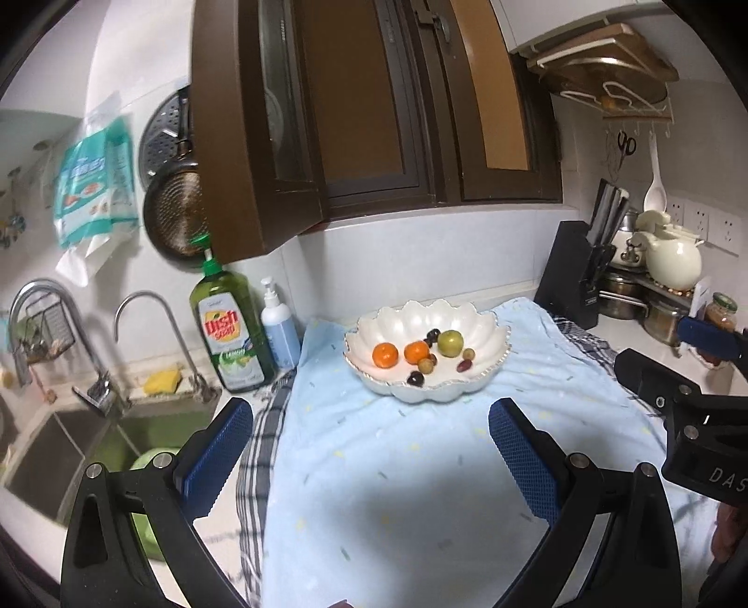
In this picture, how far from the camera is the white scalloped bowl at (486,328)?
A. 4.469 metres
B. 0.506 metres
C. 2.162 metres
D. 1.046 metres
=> B
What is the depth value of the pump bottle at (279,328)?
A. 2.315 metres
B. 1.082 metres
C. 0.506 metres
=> C
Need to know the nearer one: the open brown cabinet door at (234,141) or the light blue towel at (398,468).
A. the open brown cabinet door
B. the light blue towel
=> A
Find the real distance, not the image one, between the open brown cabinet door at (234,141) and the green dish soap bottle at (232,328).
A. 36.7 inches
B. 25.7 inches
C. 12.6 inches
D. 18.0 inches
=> C
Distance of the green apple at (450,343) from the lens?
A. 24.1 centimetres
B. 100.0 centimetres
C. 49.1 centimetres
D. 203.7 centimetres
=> C
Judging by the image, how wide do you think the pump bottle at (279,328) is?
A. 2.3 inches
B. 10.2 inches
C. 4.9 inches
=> A
